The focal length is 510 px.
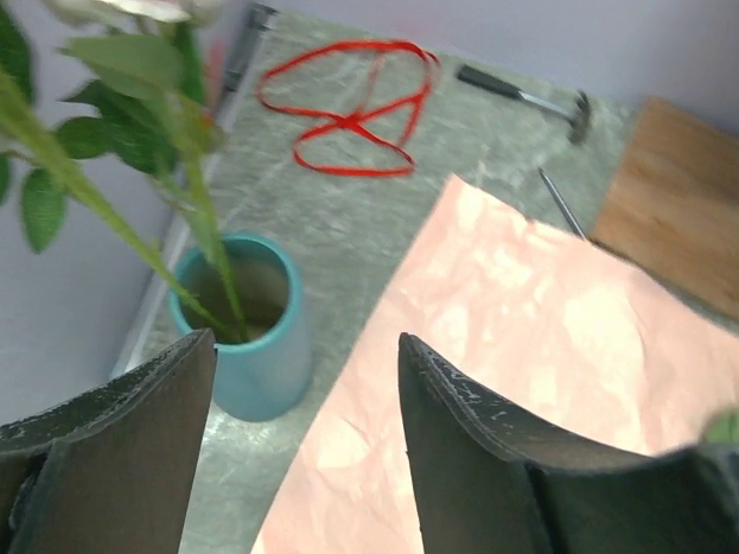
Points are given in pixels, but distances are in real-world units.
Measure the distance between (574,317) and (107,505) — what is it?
0.511m

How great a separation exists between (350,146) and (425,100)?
0.371ft

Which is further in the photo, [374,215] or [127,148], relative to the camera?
[374,215]

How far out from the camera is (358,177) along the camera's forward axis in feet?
1.834

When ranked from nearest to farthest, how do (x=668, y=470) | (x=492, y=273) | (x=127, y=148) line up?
(x=668, y=470) → (x=127, y=148) → (x=492, y=273)

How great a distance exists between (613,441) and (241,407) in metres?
0.349

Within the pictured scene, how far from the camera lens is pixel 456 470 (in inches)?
3.28

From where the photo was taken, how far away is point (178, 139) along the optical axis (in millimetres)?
208

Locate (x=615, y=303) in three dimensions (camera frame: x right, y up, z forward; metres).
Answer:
(0.242, -0.026, 0.528)

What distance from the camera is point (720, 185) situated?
0.616 meters

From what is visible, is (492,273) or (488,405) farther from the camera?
(492,273)

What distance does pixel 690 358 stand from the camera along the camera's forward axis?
0.542 meters

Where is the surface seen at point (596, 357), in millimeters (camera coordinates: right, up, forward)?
(220, -79, 517)

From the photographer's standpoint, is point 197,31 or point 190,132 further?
point 190,132

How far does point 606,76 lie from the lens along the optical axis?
24.83 inches

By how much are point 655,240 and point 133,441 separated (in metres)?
0.607

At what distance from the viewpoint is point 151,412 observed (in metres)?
0.091

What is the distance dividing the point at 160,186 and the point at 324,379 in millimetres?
287

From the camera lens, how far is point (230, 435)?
44.5cm

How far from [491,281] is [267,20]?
0.416 metres

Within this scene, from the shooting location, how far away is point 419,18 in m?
0.609

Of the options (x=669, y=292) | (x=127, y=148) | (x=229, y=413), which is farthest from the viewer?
(x=669, y=292)

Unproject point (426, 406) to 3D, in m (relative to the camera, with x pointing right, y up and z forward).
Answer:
(0.011, -0.026, 0.105)
